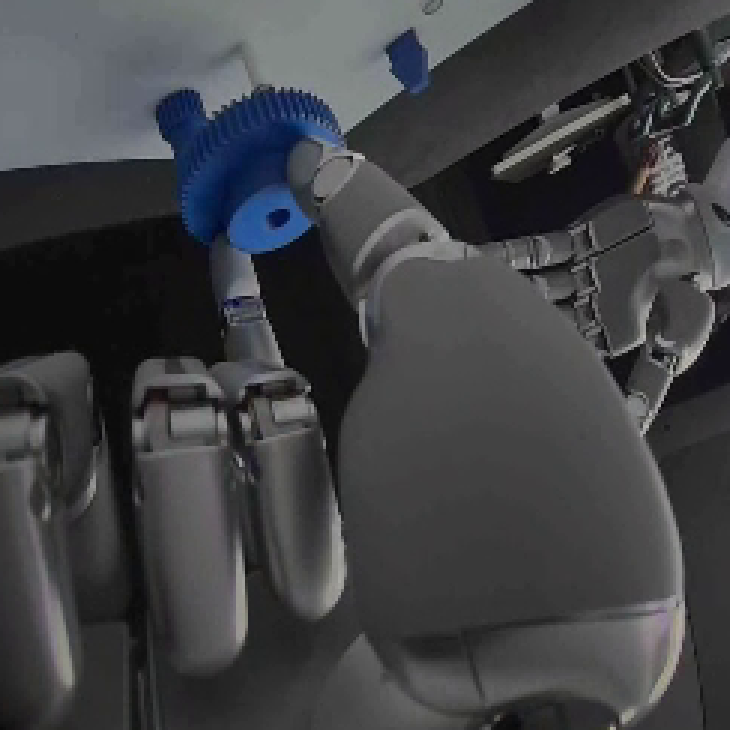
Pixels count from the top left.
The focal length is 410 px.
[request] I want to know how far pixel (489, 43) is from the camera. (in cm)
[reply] 26.2
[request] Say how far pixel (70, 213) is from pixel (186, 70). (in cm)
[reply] 11.4
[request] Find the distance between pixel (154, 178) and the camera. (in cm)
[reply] 21.4
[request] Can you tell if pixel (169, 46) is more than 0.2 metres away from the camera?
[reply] No
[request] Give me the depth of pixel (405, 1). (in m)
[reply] 0.163
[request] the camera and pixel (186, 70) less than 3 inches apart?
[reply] No
